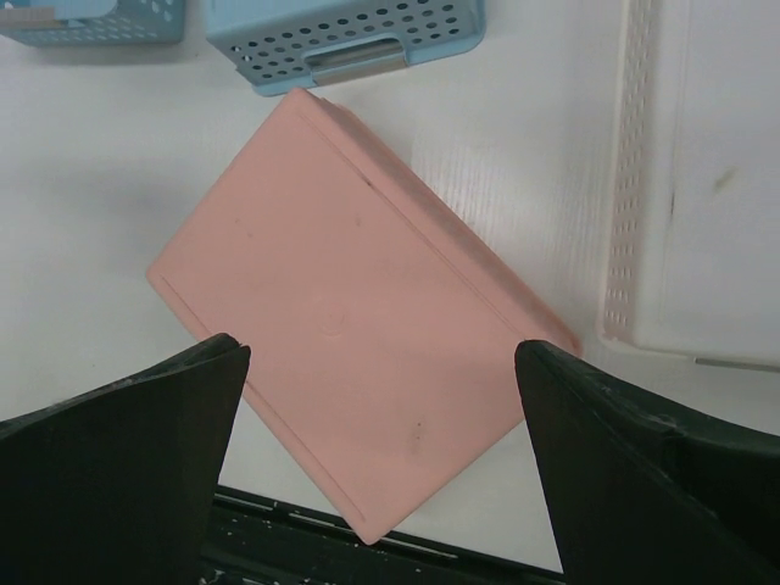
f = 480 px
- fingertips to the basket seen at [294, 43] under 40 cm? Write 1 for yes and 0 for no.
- 1
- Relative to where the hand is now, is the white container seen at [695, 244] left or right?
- Right, judging by the image.
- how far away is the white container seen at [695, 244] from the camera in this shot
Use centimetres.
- I'd say 26.3 cm.
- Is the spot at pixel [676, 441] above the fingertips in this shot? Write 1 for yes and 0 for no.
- 0.
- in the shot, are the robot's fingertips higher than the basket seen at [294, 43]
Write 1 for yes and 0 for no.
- 0.
